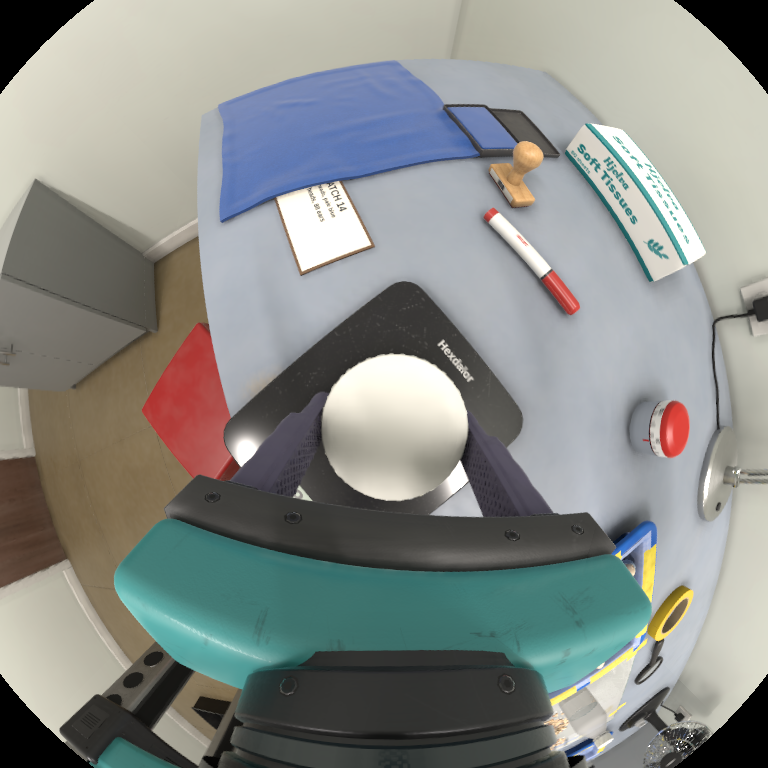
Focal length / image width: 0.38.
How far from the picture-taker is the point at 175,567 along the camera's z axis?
0.040 meters

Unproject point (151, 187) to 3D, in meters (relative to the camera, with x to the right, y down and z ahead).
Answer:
(-0.869, -0.735, 0.653)

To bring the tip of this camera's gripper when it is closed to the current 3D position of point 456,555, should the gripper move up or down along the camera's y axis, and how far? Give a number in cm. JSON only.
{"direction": "down", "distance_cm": 1.7}

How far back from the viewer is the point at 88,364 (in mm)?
848

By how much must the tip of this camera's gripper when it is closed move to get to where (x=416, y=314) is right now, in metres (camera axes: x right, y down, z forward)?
(0.020, -0.081, 0.027)

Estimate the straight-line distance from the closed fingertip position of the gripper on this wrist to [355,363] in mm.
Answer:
55

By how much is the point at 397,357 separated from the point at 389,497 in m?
0.082

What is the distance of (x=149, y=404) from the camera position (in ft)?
1.763

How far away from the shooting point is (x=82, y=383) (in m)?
0.979

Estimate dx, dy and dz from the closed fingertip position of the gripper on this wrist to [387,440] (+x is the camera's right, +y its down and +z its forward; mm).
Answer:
(-4, 8, -44)

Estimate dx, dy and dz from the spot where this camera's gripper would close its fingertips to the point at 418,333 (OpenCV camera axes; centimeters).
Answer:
(2.2, -6.5, 2.5)

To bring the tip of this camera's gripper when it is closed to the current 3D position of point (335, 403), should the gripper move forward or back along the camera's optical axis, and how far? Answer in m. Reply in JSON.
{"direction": "back", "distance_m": 0.044}

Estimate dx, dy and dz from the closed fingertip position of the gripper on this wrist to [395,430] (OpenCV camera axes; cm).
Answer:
(0.0, 0.3, -4.4)

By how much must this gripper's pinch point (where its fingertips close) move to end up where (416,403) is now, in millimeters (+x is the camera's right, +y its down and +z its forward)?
(12, -13, -42)

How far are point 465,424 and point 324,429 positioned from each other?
0.082 metres

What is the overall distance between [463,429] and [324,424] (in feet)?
0.264

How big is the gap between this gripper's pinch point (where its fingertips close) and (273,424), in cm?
9.9

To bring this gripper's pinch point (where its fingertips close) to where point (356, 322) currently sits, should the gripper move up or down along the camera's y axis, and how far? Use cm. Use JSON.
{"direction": "up", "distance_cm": 7.4}

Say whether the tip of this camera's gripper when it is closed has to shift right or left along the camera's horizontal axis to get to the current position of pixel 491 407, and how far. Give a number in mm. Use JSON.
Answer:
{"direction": "right", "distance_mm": 83}

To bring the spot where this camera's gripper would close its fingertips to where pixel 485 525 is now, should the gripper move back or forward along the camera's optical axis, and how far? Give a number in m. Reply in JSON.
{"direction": "back", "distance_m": 0.136}
